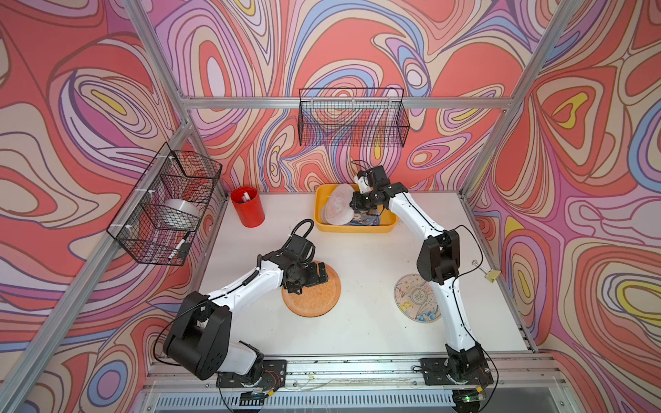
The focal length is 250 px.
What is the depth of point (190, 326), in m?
0.466
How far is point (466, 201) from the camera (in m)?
1.257
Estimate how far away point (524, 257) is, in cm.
88.0
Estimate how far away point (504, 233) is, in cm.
98.5
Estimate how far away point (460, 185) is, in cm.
124.9
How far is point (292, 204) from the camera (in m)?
1.246
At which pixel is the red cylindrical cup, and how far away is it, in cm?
(247, 204), 101.1 cm
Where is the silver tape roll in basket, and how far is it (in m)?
(182, 215), 0.713 m
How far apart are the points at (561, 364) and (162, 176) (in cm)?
132.0
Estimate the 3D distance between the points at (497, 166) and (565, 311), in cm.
57.0
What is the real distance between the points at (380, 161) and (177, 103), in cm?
81.9
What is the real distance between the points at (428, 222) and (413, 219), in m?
0.038
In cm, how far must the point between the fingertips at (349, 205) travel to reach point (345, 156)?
25.0
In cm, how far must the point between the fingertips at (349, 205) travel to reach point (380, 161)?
28.6
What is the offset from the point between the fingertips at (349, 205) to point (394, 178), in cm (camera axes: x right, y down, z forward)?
22.8, -14.1, 19.7
